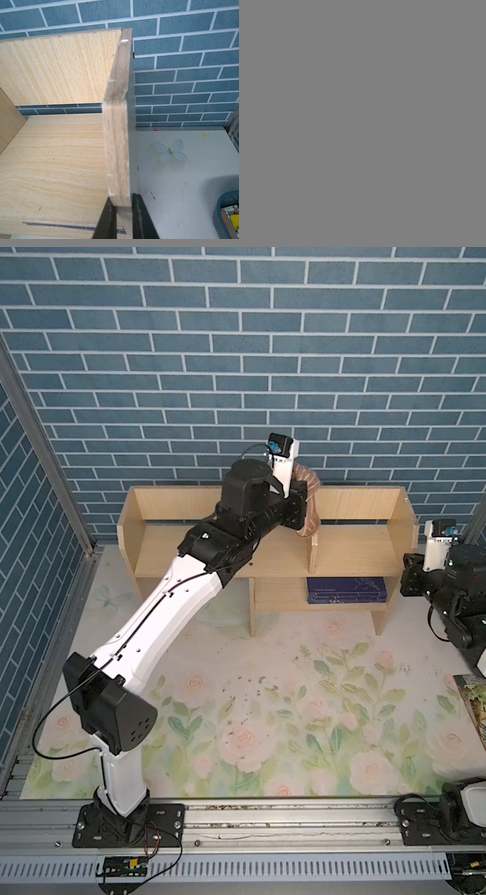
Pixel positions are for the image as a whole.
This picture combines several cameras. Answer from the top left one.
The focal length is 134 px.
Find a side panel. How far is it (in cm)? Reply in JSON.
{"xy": [117, 144], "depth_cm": 6.1}
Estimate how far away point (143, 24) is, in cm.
32.8
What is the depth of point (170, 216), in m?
0.339
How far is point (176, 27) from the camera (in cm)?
32.8
